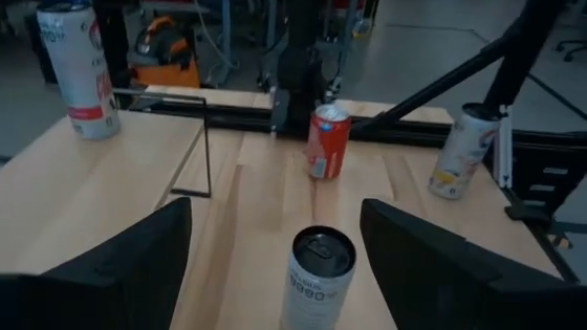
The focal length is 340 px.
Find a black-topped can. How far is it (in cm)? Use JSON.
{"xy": [322, 258], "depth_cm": 28.3}
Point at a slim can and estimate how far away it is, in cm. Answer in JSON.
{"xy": [66, 19], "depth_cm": 33.8}
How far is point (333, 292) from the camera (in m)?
0.279
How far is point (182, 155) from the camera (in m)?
0.408
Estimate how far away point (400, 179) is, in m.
0.613
